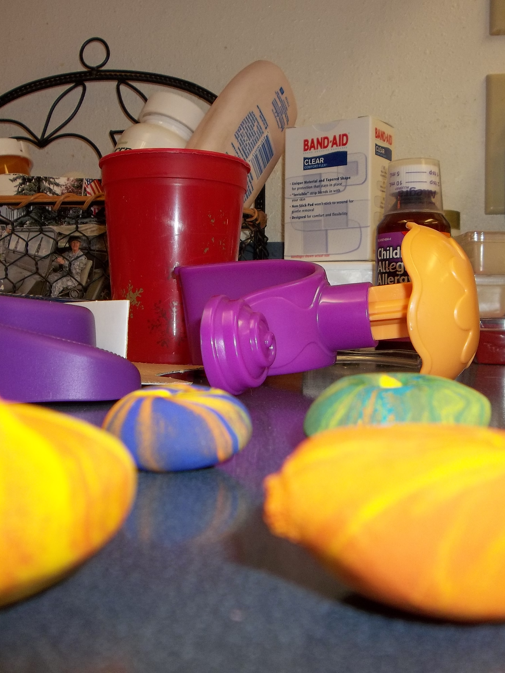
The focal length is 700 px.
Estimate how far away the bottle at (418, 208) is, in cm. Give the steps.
Edges: (411, 157), (407, 282)
Physical size ≈ 8.5 cm
Apparent size = sqrt((411 - 407)^2 + (282 - 157)^2) = 125 px
Distance from the camera = focal length * physical size / apparent size = 700 * 8.5 / 125 = 47.6 cm
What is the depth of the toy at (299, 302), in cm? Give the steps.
Edges: (189, 343), (476, 292)
Physical size ≈ 12.2 cm
Apparent size = sqrt((476 - 189)^2 + (343 - 292)^2) = 291 px
Distance from the camera = focal length * physical size / apparent size = 700 * 12.2 / 291 = 29.3 cm
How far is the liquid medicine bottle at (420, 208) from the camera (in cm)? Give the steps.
Edges: (411, 158), (407, 282)
Physical size ≈ 8.4 cm
Apparent size = sqrt((411 - 407)^2 + (282 - 158)^2) = 124 px
Distance from the camera = focal length * physical size / apparent size = 700 * 8.4 / 124 = 47.4 cm
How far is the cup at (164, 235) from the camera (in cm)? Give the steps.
Edges: (174, 148), (174, 363)
Physical size ≈ 12.4 cm
Apparent size = 363 - 148 = 215 px
Distance from the camera = focal length * physical size / apparent size = 700 * 12.4 / 215 = 40.4 cm
